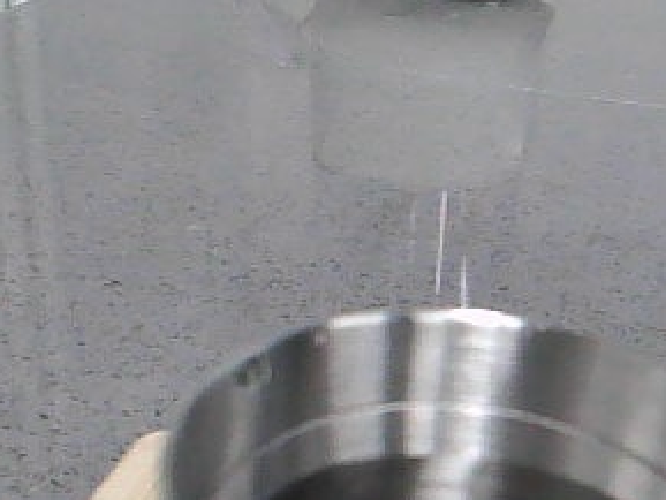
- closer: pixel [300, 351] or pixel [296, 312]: Pixel [300, 351]
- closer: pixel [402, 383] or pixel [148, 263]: Pixel [402, 383]
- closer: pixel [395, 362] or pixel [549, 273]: Pixel [395, 362]
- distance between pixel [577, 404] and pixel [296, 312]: 33.9 centimeters
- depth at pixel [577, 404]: 11.1 centimeters
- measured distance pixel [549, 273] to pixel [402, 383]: 39.1 centimeters
